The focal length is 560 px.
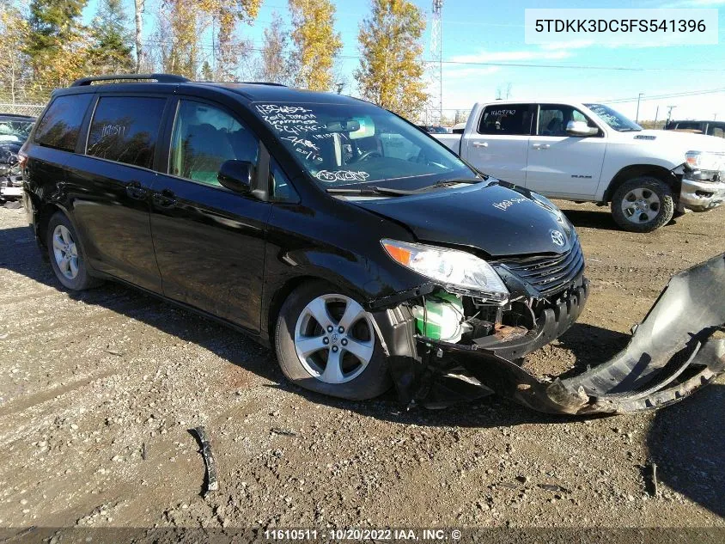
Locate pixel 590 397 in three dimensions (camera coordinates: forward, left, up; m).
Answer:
(2.70, -1.10, -0.60)

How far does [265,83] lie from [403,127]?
1176 mm

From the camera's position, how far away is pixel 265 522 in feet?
7.86

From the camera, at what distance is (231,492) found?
2.58 m

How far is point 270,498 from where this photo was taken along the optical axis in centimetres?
254

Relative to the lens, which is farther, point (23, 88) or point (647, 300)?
point (23, 88)

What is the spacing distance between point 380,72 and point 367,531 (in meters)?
32.9

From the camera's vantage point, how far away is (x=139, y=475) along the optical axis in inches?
107

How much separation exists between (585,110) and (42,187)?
745 centimetres

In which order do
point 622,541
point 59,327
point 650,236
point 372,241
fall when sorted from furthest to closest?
1. point 650,236
2. point 59,327
3. point 372,241
4. point 622,541

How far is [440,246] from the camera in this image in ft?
9.69

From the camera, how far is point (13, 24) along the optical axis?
25293 millimetres

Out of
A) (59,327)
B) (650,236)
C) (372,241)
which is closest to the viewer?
(372,241)

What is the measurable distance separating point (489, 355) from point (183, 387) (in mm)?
1965

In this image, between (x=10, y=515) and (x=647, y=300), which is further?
(x=647, y=300)

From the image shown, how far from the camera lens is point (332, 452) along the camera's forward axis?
2.87 metres

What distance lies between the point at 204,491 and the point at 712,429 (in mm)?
2636

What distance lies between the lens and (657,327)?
353 centimetres

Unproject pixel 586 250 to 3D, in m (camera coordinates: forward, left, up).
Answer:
(7.16, -2.85, 0.27)

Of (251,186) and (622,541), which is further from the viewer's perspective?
(251,186)

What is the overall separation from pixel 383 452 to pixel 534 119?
24.9ft

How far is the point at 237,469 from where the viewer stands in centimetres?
274

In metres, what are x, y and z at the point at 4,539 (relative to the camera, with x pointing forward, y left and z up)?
(2.30, 1.46, -1.09)
